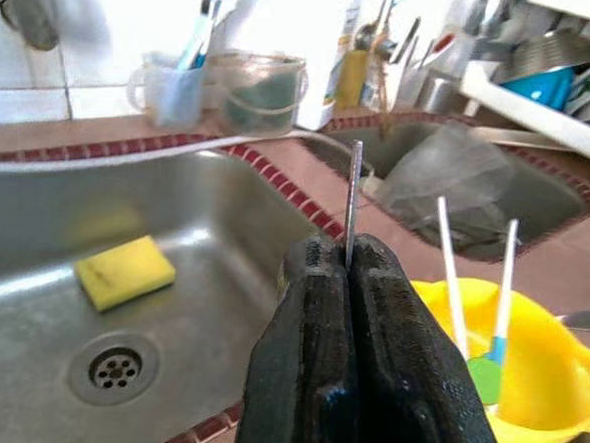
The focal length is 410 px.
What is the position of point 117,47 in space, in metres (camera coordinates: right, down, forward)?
(-0.203, -0.199, 0.467)

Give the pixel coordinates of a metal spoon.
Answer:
(353,197)

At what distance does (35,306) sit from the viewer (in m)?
0.451

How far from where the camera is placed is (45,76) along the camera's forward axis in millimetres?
442

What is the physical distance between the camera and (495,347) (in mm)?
247

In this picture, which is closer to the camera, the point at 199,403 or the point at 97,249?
the point at 199,403

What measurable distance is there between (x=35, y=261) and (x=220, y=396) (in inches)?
10.10

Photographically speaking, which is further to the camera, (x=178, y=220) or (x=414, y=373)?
(x=178, y=220)

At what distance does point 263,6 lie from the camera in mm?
542

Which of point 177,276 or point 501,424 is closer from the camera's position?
point 501,424

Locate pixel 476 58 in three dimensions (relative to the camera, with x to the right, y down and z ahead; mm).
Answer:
(357, -321, 779)

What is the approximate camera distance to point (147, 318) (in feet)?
1.541

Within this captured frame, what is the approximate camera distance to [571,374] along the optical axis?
0.241 meters

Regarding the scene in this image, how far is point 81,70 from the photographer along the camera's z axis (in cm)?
45.9

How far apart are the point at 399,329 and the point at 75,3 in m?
0.494

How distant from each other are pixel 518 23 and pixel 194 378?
854 mm

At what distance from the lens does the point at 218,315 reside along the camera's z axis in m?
0.490

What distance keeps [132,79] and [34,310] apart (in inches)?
11.31
